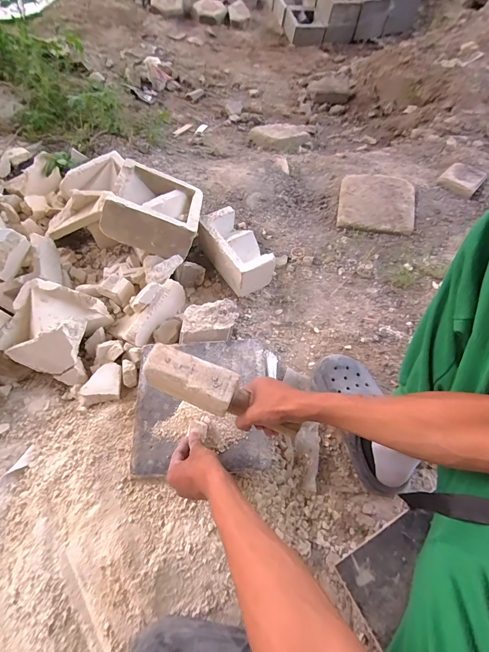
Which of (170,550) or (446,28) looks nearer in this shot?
(170,550)

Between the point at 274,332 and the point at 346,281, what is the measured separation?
239 millimetres

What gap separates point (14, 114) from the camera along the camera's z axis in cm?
102.7

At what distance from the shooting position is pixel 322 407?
43.2 centimetres

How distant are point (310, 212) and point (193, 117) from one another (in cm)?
94.8

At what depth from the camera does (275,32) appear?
1897 mm

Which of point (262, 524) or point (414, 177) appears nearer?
point (262, 524)

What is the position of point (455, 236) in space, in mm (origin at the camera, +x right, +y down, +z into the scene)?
(556, -237, 867)

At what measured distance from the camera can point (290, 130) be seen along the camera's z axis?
4.311ft

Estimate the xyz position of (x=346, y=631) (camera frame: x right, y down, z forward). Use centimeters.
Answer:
(8.0, 24.0, 25.8)

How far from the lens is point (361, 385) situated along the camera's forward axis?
63.9 cm

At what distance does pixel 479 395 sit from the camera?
0.350 meters

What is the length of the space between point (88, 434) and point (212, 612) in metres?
0.345

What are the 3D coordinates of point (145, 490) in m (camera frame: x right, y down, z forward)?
(-0.166, 0.276, 0.550)

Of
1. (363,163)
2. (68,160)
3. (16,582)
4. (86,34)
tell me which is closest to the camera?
(16,582)

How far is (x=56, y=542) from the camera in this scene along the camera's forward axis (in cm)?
49.9

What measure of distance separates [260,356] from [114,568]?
0.405 metres

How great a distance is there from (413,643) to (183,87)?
6.699 ft

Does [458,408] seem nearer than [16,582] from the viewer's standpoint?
Yes

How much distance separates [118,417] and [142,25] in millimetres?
2184

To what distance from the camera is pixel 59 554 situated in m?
0.491

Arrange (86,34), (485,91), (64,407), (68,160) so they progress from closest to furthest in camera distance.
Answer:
(64,407), (68,160), (485,91), (86,34)

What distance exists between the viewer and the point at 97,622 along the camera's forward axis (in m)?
0.453
